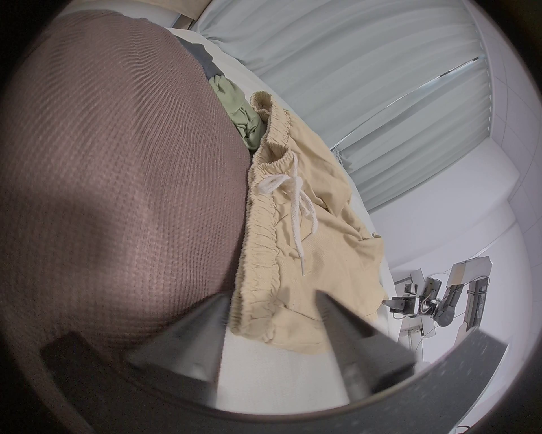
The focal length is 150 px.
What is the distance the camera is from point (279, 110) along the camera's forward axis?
166 mm

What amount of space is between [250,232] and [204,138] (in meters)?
0.076

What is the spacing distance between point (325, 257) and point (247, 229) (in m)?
0.146

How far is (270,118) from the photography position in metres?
0.156

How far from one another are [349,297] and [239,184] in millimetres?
237

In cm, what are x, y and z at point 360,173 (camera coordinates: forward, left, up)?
(147.9, -101.9, 50.0)

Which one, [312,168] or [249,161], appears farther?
[312,168]

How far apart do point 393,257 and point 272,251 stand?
2.423 metres

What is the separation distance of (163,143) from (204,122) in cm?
4.6

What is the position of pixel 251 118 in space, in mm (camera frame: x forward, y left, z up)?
(167, 25, 128)

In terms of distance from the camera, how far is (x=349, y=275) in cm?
24.2

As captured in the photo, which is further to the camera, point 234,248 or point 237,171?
point 237,171

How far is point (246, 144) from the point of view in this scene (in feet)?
0.545

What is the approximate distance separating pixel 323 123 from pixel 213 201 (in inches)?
51.91

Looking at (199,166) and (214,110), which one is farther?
(214,110)

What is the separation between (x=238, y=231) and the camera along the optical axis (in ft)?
0.336

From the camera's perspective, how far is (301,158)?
0.184 metres

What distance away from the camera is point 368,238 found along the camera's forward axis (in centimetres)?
32.5

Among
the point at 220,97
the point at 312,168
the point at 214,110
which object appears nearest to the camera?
the point at 214,110

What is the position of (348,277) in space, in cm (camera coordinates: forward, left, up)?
(23.2, -13.8, -10.8)

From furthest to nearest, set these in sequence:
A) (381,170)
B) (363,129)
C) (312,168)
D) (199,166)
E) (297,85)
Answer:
(381,170) → (363,129) → (297,85) → (312,168) → (199,166)

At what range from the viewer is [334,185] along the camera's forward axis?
0.204 metres

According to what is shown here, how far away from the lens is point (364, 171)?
1445 millimetres
